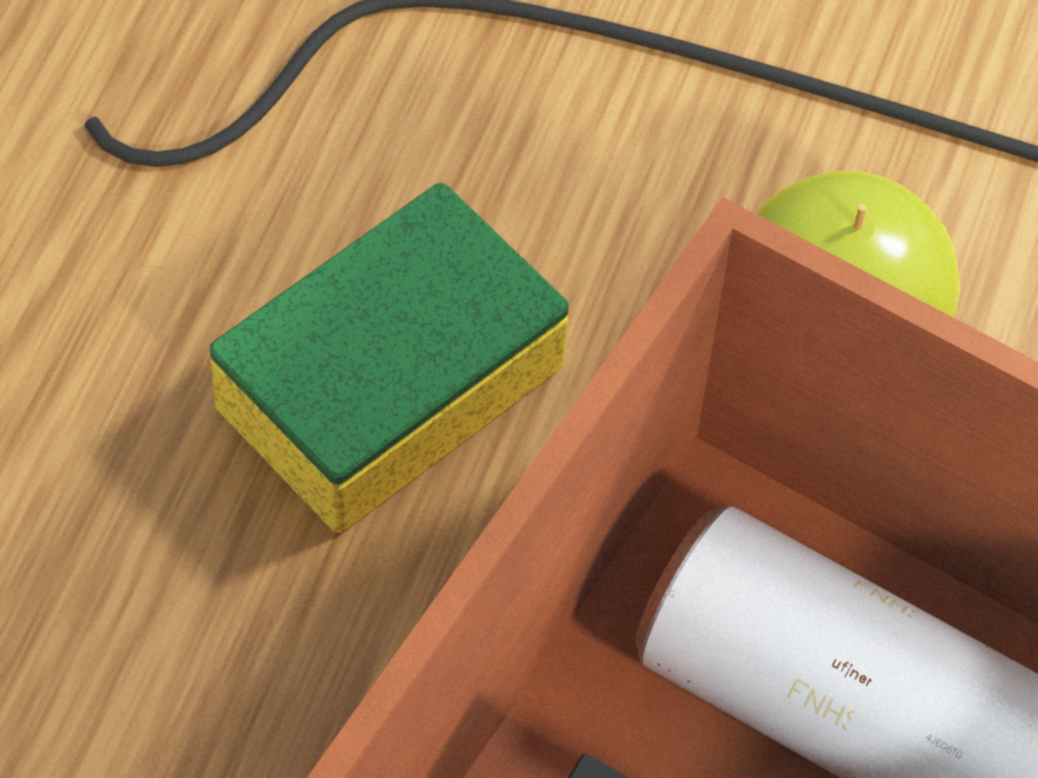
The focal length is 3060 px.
The actual distance between the sponge at [389, 355] and the spot at [751, 201] is close to 147 millimetres.
Along the camera's viewing axis, the sponge at [389, 355] is 914 millimetres out.
From the look of it, the spot at [462, 441] is 939 millimetres from the camera.
Between the spot at [241, 69] and the spot at [521, 268], the distance is 140 millimetres.
The camera is separated from the spot at [521, 268] by 931 millimetres.
From the viewpoint of this photo, the spot at [241, 69] is 1011 millimetres away.
Along the camera's viewing axis, the spot at [782, 768] is 887 millimetres out.
